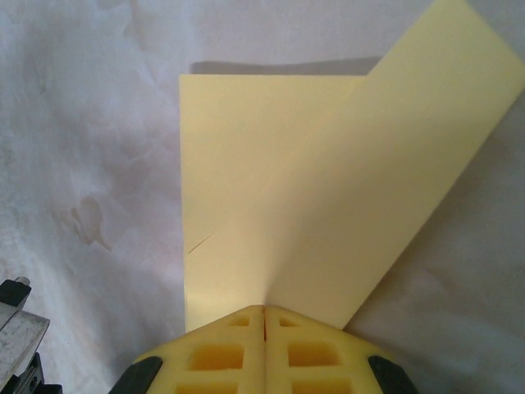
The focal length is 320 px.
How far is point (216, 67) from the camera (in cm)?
8.8
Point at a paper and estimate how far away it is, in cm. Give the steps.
Position in the image: (305, 244)
Opposite edges: (237, 98), (414, 234)
Size in pixels = sqrt((414 - 237)^2 + (234 - 98)^2) = 223 px
True size: about 5.3 cm
Distance from the camera = focal length * true size / size in pixels = 320 * 5.3 / 223 = 7.6 cm
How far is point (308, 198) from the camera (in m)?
0.08
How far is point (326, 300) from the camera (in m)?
0.08
